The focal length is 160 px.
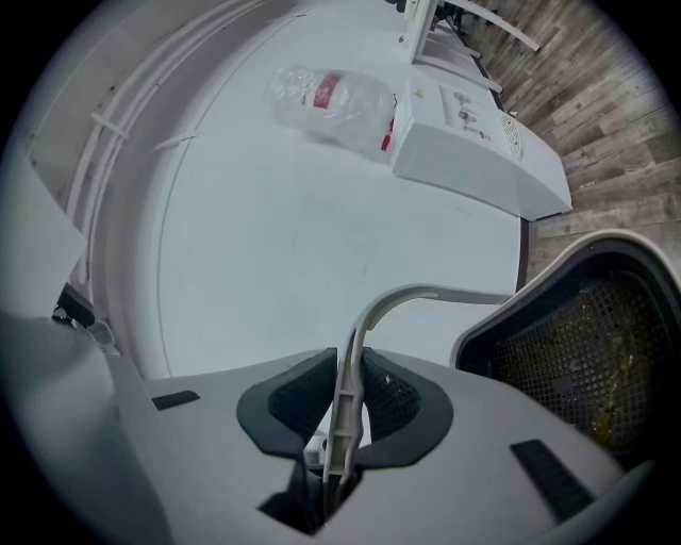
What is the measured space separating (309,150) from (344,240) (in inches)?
16.86

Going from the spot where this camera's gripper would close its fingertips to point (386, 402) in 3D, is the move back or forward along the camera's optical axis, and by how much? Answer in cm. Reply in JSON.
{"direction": "back", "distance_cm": 3.5}

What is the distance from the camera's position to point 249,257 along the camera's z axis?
61.0cm

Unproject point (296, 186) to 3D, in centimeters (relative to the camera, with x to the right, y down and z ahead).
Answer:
(-18.8, -33.7, 60.6)

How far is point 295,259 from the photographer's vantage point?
61.2 cm

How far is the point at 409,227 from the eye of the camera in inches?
23.75

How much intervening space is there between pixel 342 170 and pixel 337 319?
60.3 cm

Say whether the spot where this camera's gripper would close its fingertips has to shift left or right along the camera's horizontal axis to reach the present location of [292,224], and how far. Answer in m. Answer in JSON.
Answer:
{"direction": "left", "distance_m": 0.192}

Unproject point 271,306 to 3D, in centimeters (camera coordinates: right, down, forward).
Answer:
(-28.5, 15.1, 61.3)

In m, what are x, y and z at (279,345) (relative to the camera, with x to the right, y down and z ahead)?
(-0.263, 0.321, 0.612)

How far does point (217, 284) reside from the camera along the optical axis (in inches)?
24.07

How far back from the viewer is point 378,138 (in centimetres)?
49.2

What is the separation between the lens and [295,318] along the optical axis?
61.3 centimetres

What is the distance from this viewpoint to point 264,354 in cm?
60.9

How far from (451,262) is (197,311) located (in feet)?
3.900

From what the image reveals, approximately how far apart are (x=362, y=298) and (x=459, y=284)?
42.9 cm

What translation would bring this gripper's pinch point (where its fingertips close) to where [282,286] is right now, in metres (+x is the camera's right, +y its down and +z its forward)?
(-0.229, 0.018, 0.507)

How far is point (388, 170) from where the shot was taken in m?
0.594

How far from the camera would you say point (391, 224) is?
1.984ft

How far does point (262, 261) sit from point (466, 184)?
861mm

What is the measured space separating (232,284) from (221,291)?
0.068 meters

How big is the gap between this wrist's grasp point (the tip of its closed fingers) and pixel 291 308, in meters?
0.553
